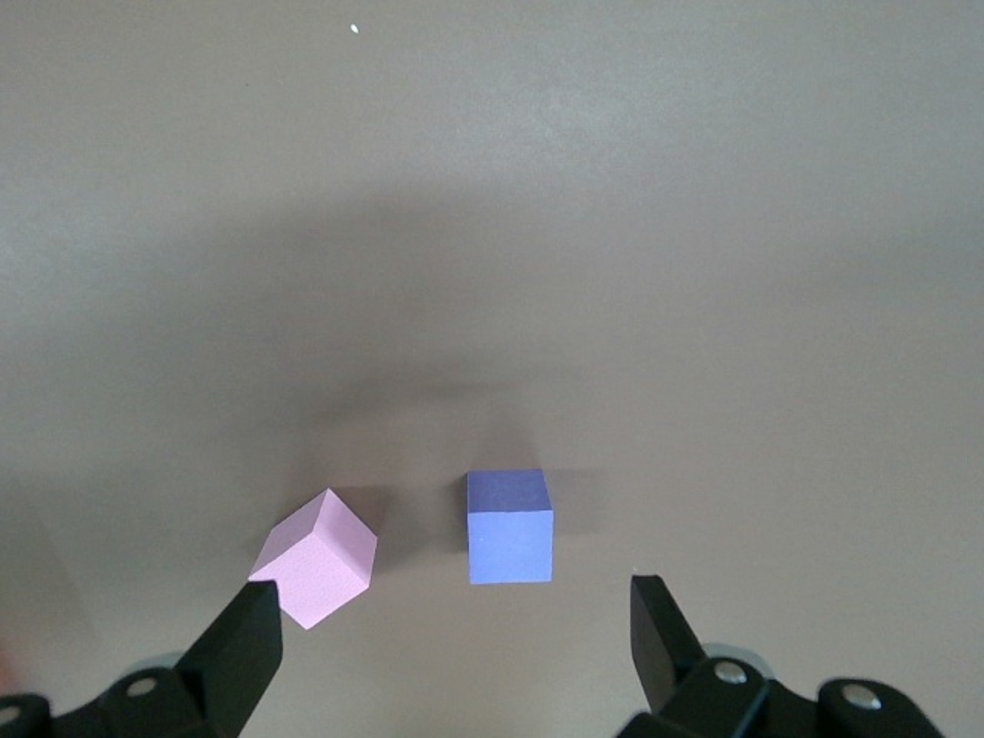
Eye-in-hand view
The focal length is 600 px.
Robot, how far are your fingertips from the purple block located at (511,511)? Use centimetres. Roughly is fine. Answer: Approximately 25 cm.
How far in the gripper's pointing direction does the pink block located at (319,554) lie beyond the fingertips? Use centimetres. Roughly is fine. Answer: 24 cm more.
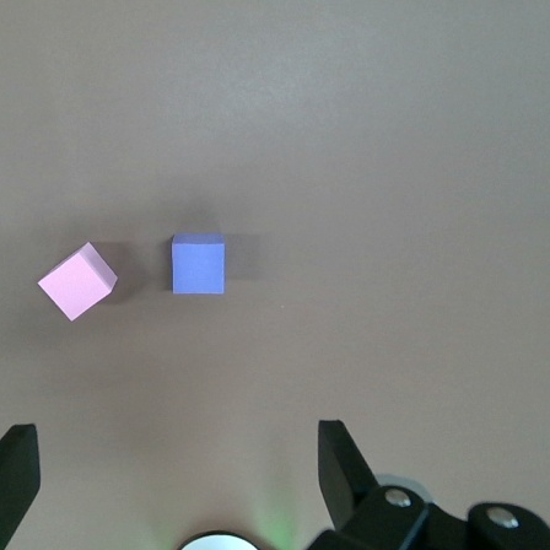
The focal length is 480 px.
Robot, how far are your fingertips from the pink block located at (82,279)? Use centimetres. Roughly is fine. Answer: Approximately 40 cm.
How far in the gripper's pointing direction does the light blue block located at (198,254) lie beyond the fingertips? Use centimetres. Roughly is fine. Answer: 39 cm more.
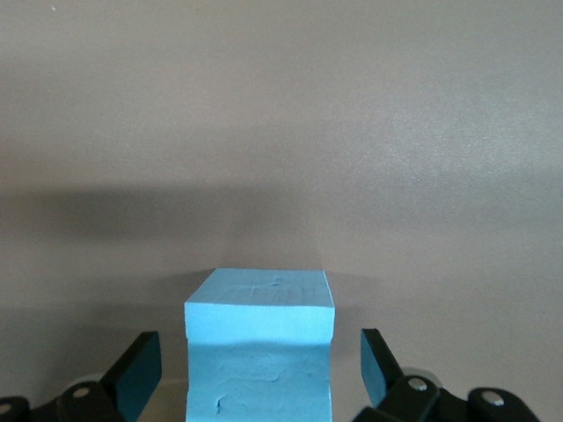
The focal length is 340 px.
Robot, how far are your fingertips from the light blue block located at (260,324)? Use centimetres. Roughly is fine. Answer: Approximately 3 cm.
